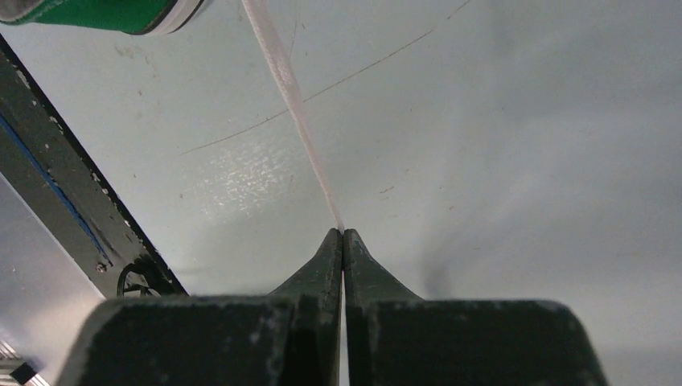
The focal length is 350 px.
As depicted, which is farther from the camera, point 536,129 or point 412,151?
point 412,151

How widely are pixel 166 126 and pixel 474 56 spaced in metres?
0.203

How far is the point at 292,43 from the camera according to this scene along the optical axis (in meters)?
0.184

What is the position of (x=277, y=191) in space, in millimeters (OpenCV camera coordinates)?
(-46, -1, 236)

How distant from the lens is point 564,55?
0.484 feet

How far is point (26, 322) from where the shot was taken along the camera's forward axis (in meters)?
0.510

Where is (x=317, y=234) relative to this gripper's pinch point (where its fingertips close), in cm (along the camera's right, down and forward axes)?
(-1.8, 1.1, 9.3)

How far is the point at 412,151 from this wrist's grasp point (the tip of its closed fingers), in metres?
0.070

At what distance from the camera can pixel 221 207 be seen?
0.262 meters

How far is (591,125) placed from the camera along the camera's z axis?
15.6 cm

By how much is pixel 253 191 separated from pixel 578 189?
194 millimetres

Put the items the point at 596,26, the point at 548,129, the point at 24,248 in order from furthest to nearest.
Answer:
the point at 24,248 → the point at 548,129 → the point at 596,26

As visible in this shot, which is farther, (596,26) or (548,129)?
(548,129)

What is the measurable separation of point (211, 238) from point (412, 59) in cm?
20.8

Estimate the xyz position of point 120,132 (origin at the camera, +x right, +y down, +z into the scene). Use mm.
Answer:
(-170, -46, 260)

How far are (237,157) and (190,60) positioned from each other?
6.5 centimetres

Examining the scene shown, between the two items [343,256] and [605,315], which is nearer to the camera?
[343,256]

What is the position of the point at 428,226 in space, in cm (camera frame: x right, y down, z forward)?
(5.1, 2.0, 21.0)

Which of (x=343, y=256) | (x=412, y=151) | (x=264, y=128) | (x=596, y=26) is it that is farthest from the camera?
(x=264, y=128)

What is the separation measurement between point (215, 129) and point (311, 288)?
0.176 meters

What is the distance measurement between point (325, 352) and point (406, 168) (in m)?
0.154

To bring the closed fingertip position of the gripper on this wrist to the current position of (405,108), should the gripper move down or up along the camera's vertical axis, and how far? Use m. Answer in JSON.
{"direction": "up", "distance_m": 0.062}

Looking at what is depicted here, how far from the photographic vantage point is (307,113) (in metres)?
0.201

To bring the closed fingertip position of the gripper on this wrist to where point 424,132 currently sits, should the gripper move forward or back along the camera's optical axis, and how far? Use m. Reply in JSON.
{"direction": "forward", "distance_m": 0.034}

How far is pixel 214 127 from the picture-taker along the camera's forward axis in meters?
0.228

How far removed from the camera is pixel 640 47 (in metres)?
0.138

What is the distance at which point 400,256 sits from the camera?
0.228 metres
